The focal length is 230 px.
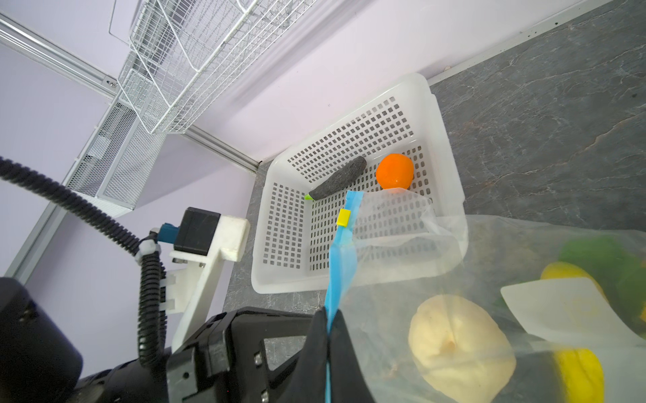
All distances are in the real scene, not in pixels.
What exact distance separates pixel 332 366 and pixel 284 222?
1.411 ft

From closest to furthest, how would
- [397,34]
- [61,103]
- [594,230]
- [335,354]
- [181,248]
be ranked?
[335,354] → [181,248] → [594,230] → [397,34] → [61,103]

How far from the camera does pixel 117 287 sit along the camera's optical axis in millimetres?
520

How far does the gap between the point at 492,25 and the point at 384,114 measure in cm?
21.2

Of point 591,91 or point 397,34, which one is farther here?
point 397,34

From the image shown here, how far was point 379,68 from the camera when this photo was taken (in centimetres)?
45.4

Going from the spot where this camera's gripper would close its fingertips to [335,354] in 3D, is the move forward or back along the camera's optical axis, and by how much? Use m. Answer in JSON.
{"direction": "back", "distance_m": 0.026}

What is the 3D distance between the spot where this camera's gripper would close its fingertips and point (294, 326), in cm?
8.3

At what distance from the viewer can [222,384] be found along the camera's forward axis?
5.13 inches

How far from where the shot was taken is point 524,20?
348 mm

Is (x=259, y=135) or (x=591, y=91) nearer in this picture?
(x=591, y=91)

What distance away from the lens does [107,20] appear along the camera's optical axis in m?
0.43

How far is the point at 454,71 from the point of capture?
1.346 ft

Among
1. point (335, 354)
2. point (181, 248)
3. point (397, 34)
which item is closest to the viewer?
point (335, 354)

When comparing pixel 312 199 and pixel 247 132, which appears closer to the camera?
pixel 312 199

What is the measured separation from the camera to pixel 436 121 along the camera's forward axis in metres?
0.27

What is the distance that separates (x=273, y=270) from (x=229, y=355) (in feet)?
1.00

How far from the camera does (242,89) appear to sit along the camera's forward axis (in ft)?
1.80

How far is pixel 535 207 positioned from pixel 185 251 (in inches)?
14.12

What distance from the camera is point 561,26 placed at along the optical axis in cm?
31.5

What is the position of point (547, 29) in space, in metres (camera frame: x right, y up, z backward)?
(0.322, 0.224, -0.329)

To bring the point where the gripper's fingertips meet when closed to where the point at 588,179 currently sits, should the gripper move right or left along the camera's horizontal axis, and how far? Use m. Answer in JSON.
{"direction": "right", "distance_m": 0.283}

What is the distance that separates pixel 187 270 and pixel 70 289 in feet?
1.77

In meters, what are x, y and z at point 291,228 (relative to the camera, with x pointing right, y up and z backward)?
(-0.076, -0.071, -0.488)

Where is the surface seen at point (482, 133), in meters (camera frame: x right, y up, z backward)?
(0.228, 0.083, -0.333)

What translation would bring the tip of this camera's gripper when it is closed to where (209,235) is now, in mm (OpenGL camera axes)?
(-85, 22, -71)

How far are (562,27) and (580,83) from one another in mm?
98
